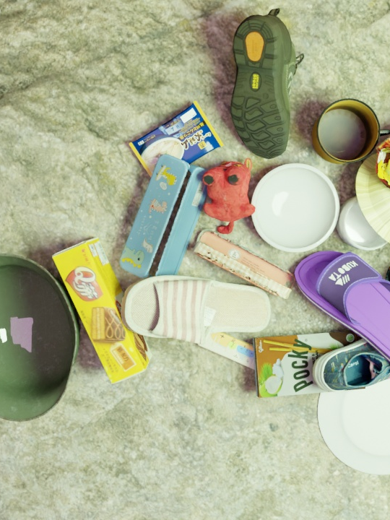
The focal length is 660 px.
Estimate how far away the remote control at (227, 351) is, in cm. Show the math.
Edge pixels: (198, 343), (254, 368)
Real size across the view ≈ 10.8 cm
Apparent size = sqrt((254 - 198)^2 + (368 - 343)^2) = 61 px
Depth = focal length * real size / apparent size = 660 * 10.8 / 61 = 116.9 cm
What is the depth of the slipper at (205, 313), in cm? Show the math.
Edge pixels: (123, 299), (269, 321)
Real size across the view ≈ 24.4 cm
Apparent size = sqrt((269 - 123)^2 + (321 - 299)^2) = 148 px
Depth = focal length * real size / apparent size = 660 * 24.4 / 148 = 108.8 cm
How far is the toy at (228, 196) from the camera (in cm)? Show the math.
Edge pixels: (228, 161), (228, 233)
Real size across the view ≈ 12.2 cm
Apparent size = 233 - 161 = 72 px
Depth = focal length * real size / apparent size = 660 * 12.2 / 72 = 111.8 cm
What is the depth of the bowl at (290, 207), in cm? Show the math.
Edge pixels: (295, 163), (295, 253)
Real size across the view ≈ 15.4 cm
Apparent size = 253 - 163 = 90 px
Depth = focal length * real size / apparent size = 660 * 15.4 / 90 = 112.9 cm
